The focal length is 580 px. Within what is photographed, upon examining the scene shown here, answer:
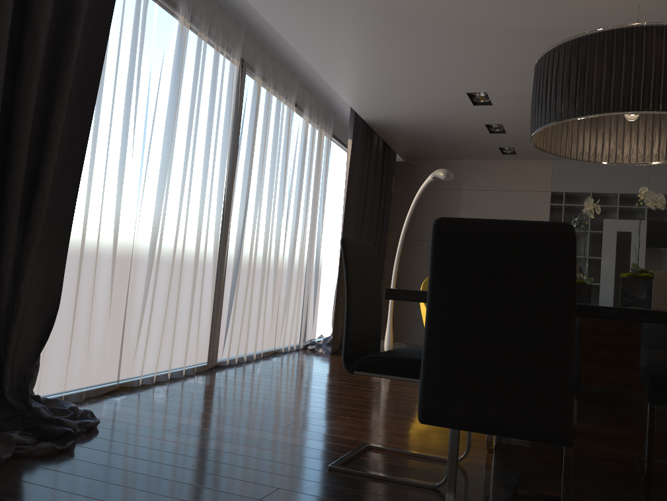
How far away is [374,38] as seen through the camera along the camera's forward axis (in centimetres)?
410

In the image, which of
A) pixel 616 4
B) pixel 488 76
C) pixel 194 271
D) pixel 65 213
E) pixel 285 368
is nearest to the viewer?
pixel 65 213

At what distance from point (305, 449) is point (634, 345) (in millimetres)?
1487

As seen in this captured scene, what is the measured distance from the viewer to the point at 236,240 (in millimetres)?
4801

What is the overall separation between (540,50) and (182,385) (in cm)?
336

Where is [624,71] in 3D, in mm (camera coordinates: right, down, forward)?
(983, -608, 1869)

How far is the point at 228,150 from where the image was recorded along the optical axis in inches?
180

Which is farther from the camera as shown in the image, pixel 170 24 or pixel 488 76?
pixel 488 76

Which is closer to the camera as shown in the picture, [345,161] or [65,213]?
[65,213]

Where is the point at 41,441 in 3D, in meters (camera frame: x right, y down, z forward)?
(-1.20, 0.79, 2.58)

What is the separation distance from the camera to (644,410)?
6.77ft

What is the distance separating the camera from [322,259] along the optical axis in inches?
266

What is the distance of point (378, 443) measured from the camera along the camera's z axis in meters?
2.83

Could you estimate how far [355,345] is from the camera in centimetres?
247

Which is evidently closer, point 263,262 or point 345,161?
point 263,262

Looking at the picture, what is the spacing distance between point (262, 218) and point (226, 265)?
69cm

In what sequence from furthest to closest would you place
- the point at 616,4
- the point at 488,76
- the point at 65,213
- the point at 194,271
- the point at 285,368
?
the point at 285,368
the point at 488,76
the point at 194,271
the point at 616,4
the point at 65,213

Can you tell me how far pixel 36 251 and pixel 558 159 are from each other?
6.07m

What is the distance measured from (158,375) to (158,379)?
27mm

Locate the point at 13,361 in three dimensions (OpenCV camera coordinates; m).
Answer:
(-1.40, 0.49, 2.75)

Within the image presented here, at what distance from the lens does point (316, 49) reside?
443cm

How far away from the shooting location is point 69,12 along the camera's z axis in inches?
112

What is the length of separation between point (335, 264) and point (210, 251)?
311 cm
